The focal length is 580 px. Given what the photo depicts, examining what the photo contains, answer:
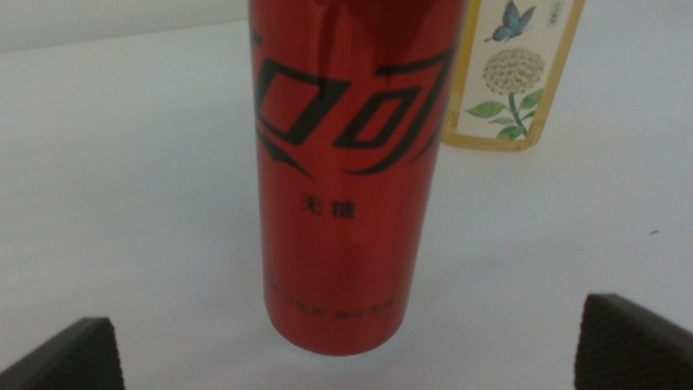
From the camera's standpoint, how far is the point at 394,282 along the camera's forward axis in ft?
0.67

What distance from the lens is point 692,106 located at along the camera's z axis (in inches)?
15.12

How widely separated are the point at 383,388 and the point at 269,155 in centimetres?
10.6

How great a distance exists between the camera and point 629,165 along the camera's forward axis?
33.4 centimetres

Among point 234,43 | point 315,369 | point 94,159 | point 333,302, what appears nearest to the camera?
point 333,302

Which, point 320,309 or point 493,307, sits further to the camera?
point 493,307

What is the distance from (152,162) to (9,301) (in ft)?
0.34

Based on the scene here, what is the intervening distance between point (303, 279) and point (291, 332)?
29 mm

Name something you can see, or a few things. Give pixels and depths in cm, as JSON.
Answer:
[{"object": "can", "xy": [349, 168], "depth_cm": 15.9}]

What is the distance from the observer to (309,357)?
0.746 ft

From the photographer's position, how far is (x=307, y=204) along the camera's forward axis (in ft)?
0.56

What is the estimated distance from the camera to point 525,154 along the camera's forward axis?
0.34 meters

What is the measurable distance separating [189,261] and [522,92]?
18.3 centimetres

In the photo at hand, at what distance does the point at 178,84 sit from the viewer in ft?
1.23

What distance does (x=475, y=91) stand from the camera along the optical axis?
30.5 centimetres

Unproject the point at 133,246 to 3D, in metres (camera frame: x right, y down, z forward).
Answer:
(-0.098, 0.023, 0.265)

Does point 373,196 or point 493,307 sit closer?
point 373,196

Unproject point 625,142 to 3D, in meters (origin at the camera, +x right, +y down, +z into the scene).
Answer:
(0.163, -0.031, 0.353)
